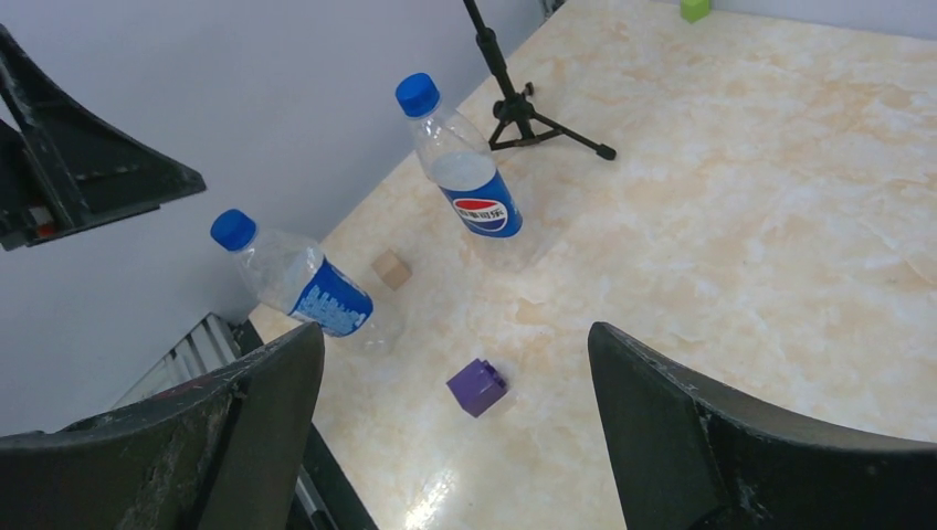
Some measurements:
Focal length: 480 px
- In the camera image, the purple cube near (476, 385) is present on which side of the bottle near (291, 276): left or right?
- Right.
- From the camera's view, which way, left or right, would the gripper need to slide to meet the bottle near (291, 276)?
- Left.
